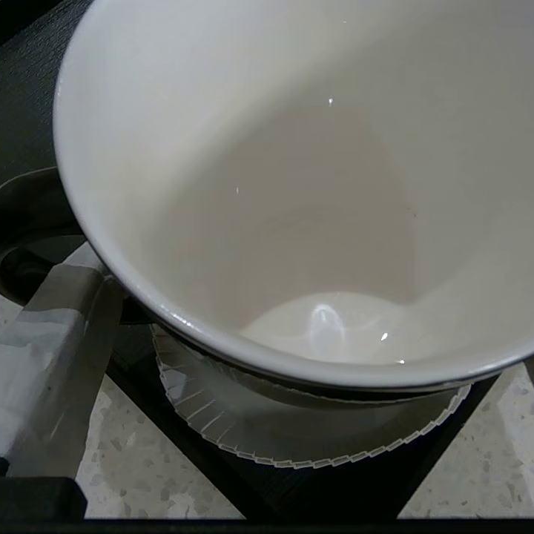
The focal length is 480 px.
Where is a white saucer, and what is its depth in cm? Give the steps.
Location: (281, 434)
Edge pixels: (163, 387), (420, 435)
Size in pixels = sqrt((420 - 163)**2 + (435 - 387)**2) = 261 px
Physical size ~ 7.5 cm
Depth = focal length * physical size / size in pixels = 480 * 7.5 / 261 = 13.8 cm
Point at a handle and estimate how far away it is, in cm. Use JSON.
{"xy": [4, 264], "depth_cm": 10.5}
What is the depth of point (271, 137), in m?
0.13
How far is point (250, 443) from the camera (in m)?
0.14
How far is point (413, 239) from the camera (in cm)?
13.4
